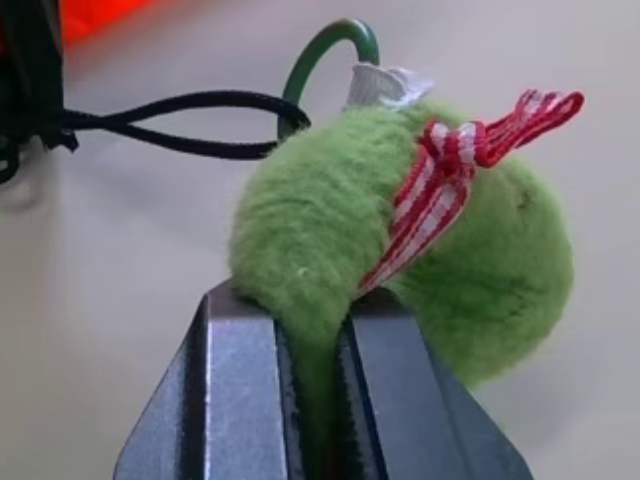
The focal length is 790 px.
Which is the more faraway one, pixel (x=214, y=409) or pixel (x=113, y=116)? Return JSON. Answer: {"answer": "pixel (x=113, y=116)"}
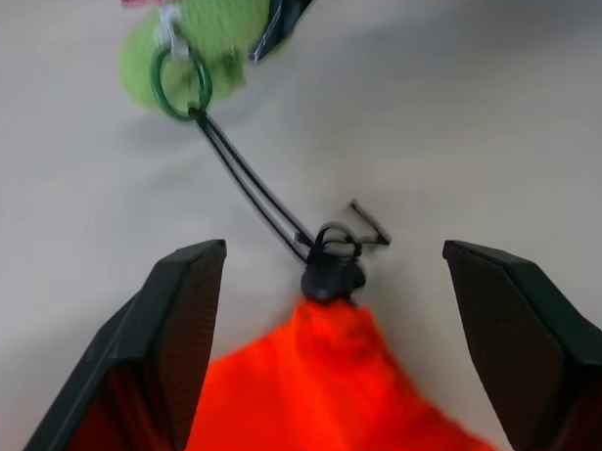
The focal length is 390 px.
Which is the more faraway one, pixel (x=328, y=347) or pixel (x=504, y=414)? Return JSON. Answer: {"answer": "pixel (x=328, y=347)"}
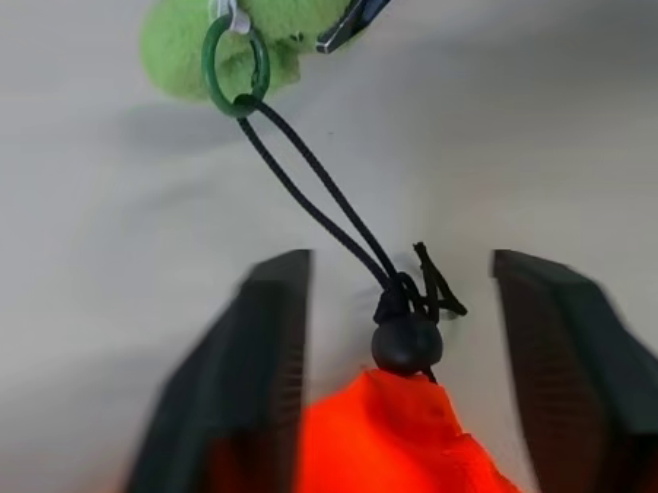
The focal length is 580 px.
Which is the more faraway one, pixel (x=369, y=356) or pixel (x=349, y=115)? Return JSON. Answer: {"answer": "pixel (x=349, y=115)"}
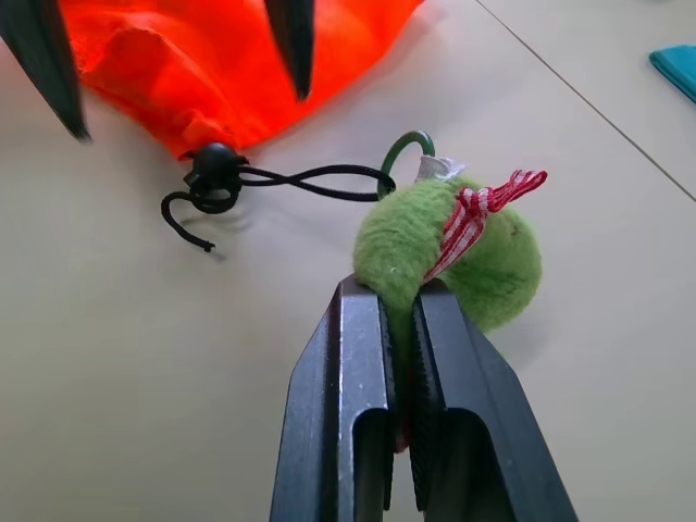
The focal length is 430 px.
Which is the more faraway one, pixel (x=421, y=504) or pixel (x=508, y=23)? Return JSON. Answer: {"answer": "pixel (x=508, y=23)"}
